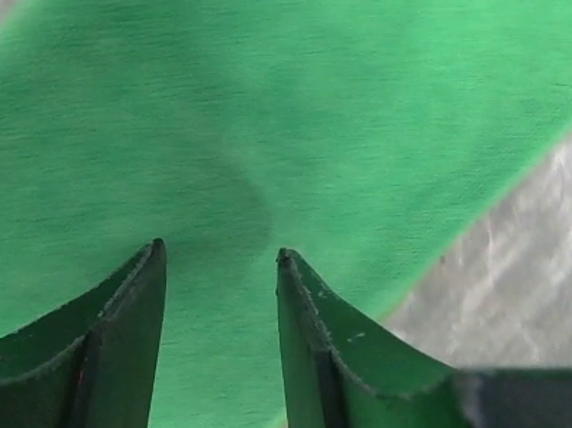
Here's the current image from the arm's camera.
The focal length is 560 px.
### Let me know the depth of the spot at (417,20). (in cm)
Around 16.0cm.

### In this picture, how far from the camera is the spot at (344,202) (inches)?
Around 6.9in.

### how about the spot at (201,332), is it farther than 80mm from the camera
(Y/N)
Y.

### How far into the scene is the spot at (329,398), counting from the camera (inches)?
Around 2.5in.

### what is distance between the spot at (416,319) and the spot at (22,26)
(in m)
Around 0.165m.

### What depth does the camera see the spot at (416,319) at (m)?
Around 0.215m.

